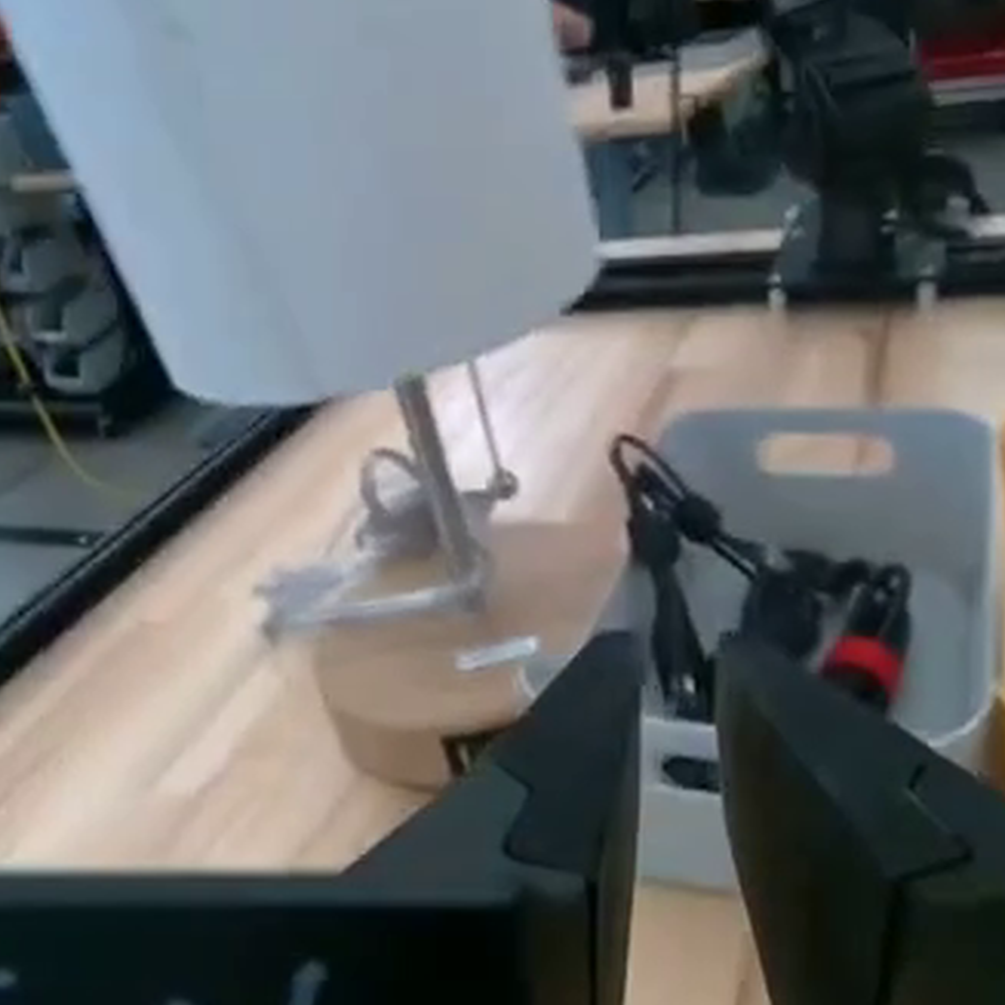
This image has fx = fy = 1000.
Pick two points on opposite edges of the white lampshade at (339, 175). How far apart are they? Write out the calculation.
Actual size: about 15.2 cm
Opposite edges: (78, 175), (582, 175)
Size in the image = 582 - 78 = 504 px
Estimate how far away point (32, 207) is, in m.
3.246
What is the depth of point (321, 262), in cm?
27.6
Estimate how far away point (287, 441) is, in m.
0.719
